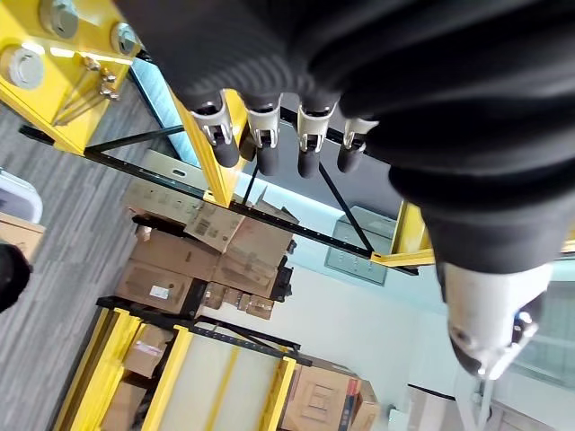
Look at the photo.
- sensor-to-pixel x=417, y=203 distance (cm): 7.2
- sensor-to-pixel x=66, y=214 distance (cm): 118.2
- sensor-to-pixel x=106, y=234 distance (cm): 152.5
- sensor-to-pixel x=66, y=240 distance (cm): 124.2
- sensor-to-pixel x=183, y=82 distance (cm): 9.3
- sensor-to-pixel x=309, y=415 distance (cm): 189.6
